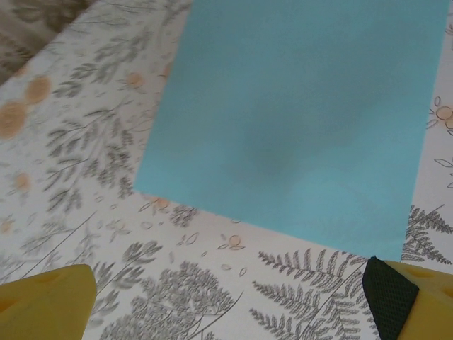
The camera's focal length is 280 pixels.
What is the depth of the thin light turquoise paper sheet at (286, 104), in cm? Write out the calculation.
Real size ≈ 19.4 cm
Endpoints: (168, 81), (423, 131)
Size in the image = √((423 − 168)² + (131 − 81)²) = 260 px
Depth = focal length × real size / size in the image = 280 × 19.4 / 260 = 20.9 cm
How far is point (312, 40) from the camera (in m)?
0.21
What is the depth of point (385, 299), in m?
0.08
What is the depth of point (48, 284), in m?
0.07
